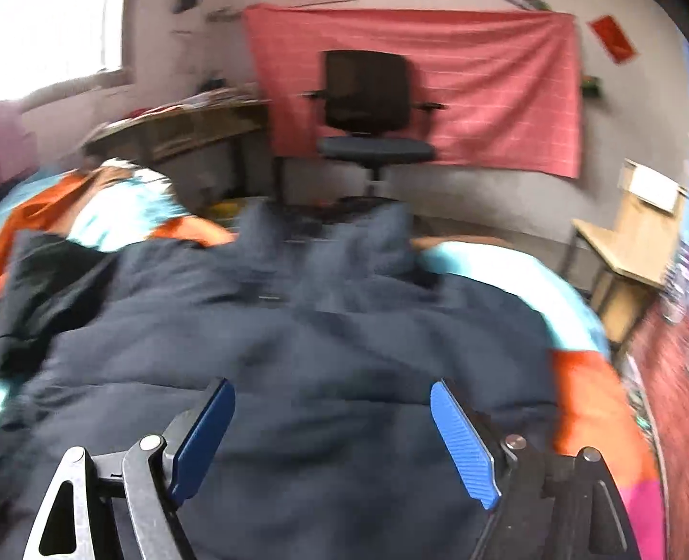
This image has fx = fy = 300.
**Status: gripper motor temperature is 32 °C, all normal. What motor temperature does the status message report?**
32 °C

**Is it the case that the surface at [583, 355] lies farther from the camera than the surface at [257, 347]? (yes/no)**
Yes

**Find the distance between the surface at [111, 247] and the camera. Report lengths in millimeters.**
363 mm

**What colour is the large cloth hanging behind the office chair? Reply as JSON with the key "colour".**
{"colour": "red"}

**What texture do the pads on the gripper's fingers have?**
The pads have fine ridges running across them.

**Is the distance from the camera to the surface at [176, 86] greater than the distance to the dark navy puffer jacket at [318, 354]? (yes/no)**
Yes

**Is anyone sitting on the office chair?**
No, it's empty.

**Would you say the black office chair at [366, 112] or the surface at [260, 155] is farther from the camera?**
The surface at [260, 155]

